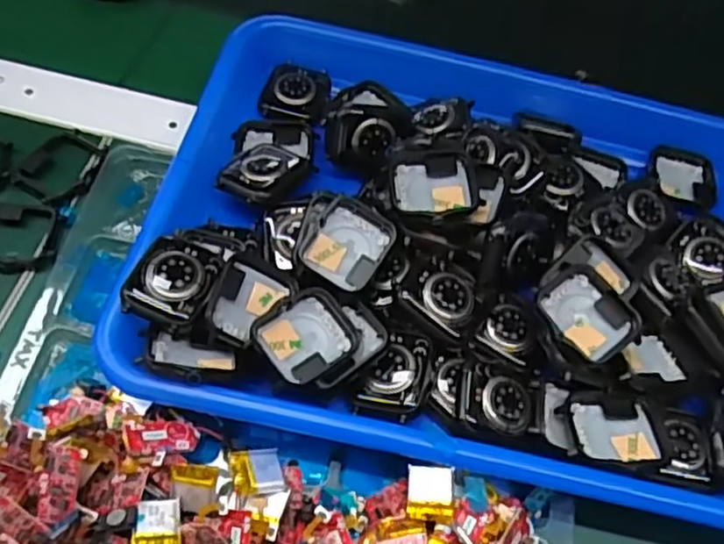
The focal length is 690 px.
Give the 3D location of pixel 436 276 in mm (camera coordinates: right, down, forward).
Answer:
(34, 2, 321)

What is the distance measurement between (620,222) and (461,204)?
87 millimetres

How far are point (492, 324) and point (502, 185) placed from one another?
0.228 feet

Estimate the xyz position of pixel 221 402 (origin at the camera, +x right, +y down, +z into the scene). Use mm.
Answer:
(-57, 53, 279)

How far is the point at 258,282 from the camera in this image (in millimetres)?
318

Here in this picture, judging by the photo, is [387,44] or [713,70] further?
[713,70]

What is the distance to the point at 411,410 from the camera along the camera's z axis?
0.973ft

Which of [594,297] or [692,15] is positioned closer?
[594,297]

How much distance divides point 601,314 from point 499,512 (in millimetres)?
102

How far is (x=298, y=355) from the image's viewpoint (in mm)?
300

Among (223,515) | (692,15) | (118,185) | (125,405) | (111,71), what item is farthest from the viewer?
(692,15)

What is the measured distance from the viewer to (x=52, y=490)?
258 mm

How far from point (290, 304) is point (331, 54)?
0.614 ft

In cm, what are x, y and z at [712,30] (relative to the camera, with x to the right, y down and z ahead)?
(98.0, -67.6, 193.1)

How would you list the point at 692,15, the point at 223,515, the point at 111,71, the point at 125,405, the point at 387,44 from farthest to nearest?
the point at 692,15 > the point at 111,71 > the point at 387,44 > the point at 125,405 > the point at 223,515

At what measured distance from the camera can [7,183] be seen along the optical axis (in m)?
0.37

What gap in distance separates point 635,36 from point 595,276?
6.488 feet

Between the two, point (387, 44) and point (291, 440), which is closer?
point (291, 440)

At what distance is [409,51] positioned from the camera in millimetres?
430

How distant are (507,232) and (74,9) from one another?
4.980ft

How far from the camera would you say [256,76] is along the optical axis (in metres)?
0.40

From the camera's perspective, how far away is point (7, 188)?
377mm

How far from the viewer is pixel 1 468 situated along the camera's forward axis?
263 millimetres
